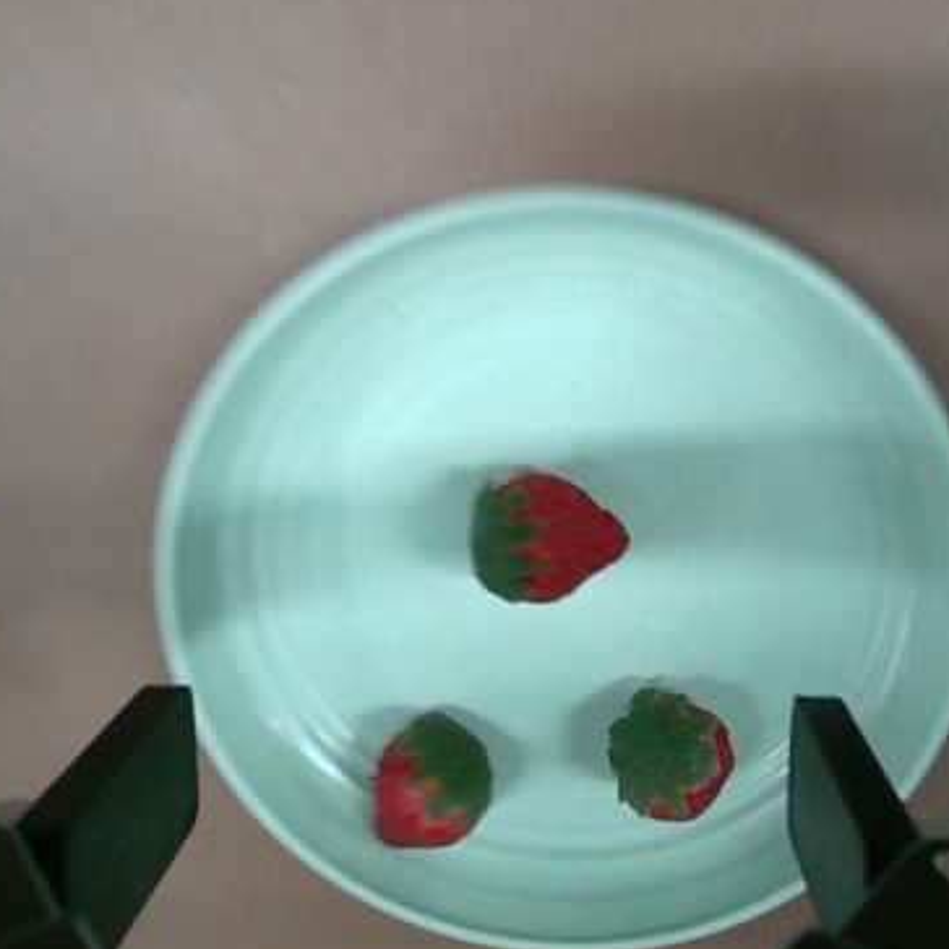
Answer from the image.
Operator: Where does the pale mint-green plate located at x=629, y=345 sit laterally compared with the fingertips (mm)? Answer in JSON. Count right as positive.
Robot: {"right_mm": 28}
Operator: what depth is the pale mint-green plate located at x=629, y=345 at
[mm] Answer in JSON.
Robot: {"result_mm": 248}
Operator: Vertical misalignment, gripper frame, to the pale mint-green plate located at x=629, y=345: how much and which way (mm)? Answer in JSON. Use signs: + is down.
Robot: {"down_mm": -61}
